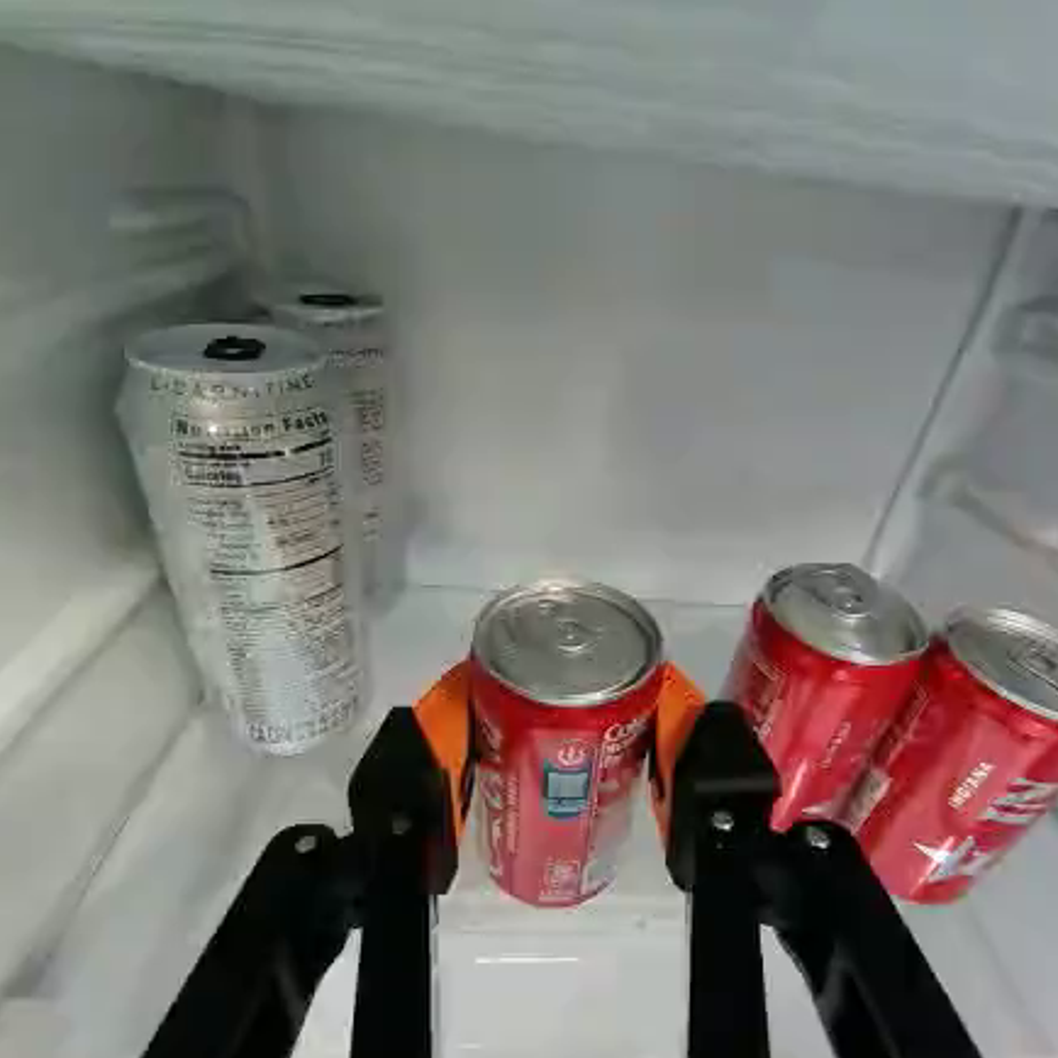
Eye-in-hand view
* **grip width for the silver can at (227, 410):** 6.0 cm
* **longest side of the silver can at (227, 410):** 16.1 cm
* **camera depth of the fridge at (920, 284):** 28.8 cm
